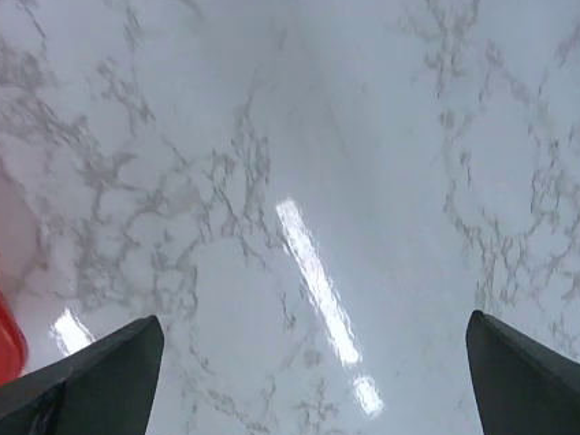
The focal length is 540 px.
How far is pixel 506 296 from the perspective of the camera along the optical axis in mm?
404

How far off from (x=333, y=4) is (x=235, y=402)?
0.270m

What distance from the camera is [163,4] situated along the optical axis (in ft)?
1.090

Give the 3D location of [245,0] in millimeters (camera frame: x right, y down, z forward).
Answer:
(-27, -134, 345)

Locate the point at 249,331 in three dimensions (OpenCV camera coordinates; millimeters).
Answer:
(-26, 76, 352)

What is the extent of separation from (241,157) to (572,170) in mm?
263

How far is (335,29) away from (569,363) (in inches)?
11.89

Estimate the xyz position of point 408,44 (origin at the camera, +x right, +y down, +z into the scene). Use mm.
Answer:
(82, -119, 375)

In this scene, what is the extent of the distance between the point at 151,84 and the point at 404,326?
0.234 meters

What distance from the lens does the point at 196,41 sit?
0.338 metres

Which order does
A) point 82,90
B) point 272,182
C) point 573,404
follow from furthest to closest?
point 272,182
point 82,90
point 573,404

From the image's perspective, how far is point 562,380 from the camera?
0.297ft

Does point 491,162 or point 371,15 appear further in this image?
point 491,162

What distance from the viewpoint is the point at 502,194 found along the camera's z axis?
0.399 m

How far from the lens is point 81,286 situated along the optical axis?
1.062 ft

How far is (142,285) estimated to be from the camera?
1.092ft

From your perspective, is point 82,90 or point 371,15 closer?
point 82,90

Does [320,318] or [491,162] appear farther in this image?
[491,162]

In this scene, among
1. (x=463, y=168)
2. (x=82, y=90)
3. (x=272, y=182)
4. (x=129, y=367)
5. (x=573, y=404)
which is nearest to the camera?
(x=573, y=404)

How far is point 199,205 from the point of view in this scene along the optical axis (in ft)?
1.117

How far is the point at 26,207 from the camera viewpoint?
0.315 m

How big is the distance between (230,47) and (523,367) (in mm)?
287
